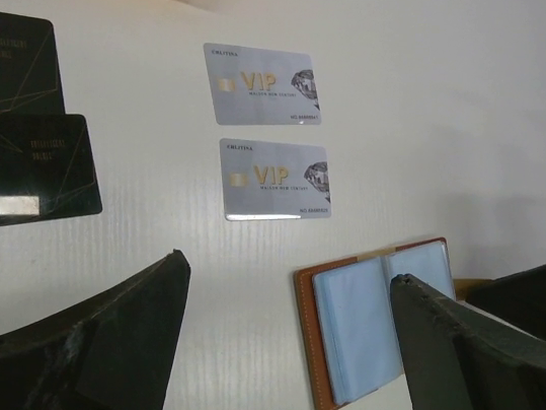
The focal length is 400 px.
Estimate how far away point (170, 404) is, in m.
0.224
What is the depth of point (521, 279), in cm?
32.3
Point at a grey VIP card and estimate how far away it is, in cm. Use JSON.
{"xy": [262, 86], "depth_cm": 27.6}
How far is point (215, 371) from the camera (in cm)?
24.0
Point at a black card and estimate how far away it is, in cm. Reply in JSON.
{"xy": [36, 175], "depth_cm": 19.7}
